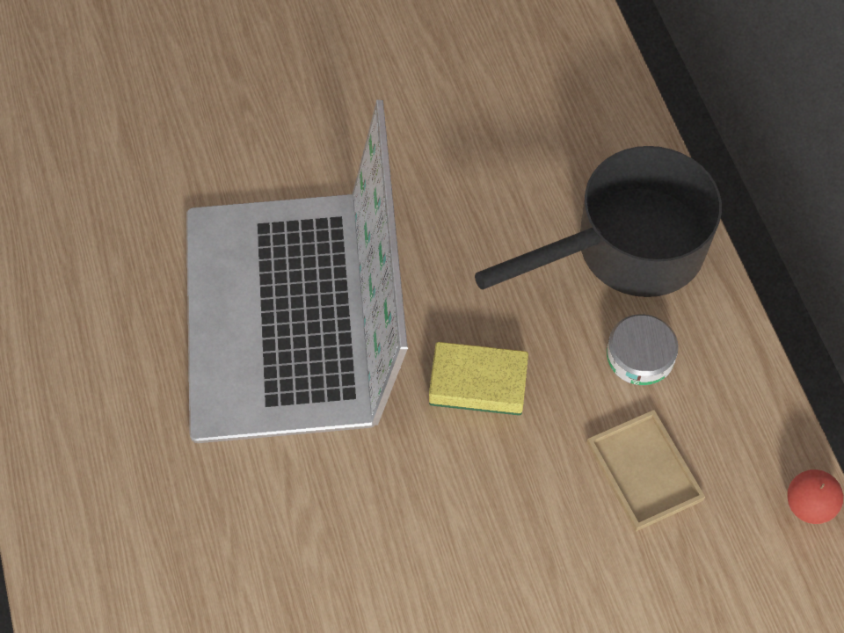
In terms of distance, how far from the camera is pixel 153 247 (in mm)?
1789

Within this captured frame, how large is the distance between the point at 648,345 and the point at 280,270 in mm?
476

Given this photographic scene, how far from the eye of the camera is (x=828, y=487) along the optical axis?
1.564 meters

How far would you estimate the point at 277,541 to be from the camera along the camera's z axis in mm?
1601

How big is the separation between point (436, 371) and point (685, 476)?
1.059ft

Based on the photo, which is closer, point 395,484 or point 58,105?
point 395,484

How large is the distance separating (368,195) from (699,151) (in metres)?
1.156

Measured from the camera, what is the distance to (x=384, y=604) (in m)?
1.565

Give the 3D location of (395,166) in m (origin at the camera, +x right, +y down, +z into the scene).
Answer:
(-0.036, -0.202, 1.844)

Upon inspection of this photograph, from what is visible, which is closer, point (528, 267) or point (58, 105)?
point (528, 267)

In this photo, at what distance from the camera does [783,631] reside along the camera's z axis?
1.545 m

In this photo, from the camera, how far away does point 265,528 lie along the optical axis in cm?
160.8

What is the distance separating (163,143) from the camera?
6.121ft

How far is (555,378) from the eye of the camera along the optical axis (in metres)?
1.695

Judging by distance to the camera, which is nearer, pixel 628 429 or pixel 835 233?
pixel 628 429

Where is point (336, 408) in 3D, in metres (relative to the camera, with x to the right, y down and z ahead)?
(-0.104, 0.112, 1.666)

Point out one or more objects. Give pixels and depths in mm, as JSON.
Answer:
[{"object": "pot", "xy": [638, 221], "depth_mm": 1795}, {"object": "can", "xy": [642, 349], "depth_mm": 1673}]

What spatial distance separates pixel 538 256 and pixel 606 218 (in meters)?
0.189
